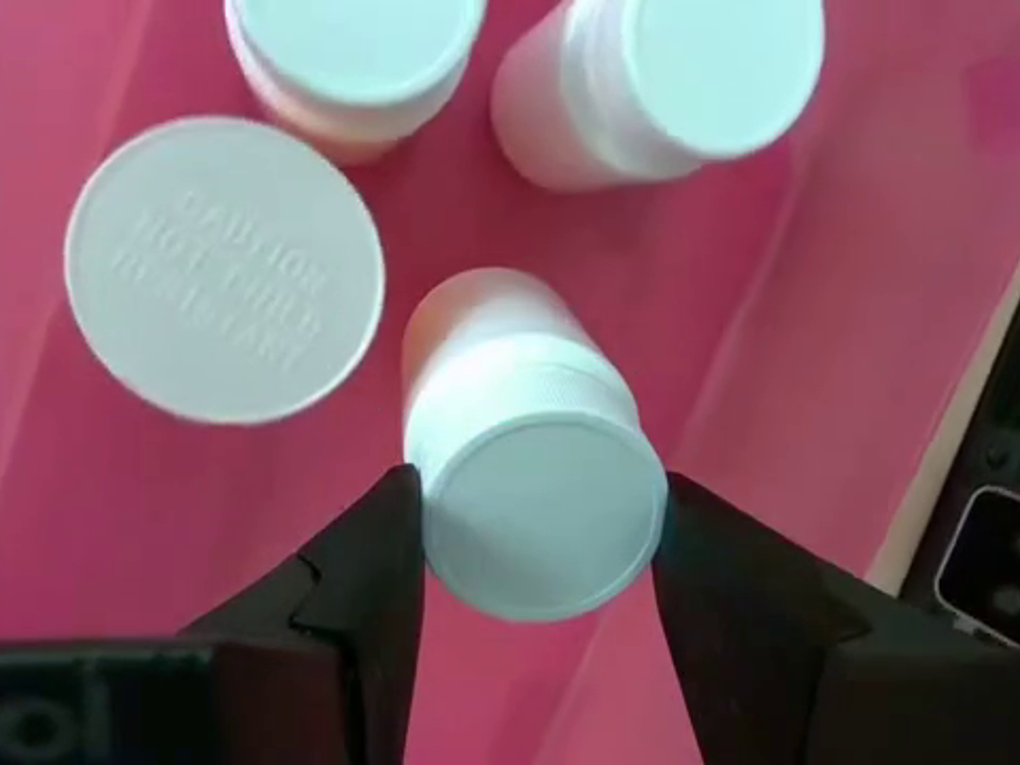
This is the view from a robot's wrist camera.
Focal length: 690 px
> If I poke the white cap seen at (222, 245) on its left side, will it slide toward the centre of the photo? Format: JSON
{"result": "yes"}
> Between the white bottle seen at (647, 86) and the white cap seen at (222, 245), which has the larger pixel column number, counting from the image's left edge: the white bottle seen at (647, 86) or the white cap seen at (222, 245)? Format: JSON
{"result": "the white bottle"}
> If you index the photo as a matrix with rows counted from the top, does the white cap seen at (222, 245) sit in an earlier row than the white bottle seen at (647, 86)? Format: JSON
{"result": "no"}
